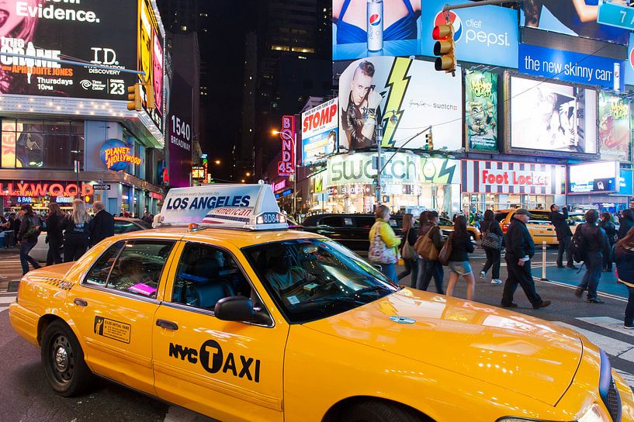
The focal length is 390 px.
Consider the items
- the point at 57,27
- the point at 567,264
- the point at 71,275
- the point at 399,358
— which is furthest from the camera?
the point at 57,27

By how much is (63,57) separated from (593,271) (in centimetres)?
3005

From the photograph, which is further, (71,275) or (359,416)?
(71,275)

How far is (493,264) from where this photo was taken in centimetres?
989

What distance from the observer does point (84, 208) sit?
363 inches

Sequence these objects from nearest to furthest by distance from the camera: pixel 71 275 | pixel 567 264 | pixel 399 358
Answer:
1. pixel 399 358
2. pixel 71 275
3. pixel 567 264

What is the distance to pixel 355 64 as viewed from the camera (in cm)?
3209

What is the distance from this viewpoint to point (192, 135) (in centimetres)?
6569

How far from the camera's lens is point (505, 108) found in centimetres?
3484

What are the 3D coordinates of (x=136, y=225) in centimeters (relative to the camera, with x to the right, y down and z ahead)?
(-519, 41, 1123)

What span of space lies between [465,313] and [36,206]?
98.5 ft

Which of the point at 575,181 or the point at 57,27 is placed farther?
the point at 575,181

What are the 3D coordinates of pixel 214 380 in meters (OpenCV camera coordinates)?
(-0.70, 1.15, 2.65)

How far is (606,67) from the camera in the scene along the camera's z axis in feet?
137

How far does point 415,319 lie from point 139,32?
30.8 meters

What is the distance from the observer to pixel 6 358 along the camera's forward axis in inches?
182

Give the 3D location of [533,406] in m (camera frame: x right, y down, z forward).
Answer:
(1.00, 0.90, 1.79)

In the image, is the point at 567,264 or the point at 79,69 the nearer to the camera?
the point at 567,264

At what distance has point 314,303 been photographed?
2799 mm

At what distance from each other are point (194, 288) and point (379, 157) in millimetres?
21521

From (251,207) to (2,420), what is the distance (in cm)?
272

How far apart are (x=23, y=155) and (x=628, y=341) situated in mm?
31682

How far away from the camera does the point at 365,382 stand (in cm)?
207
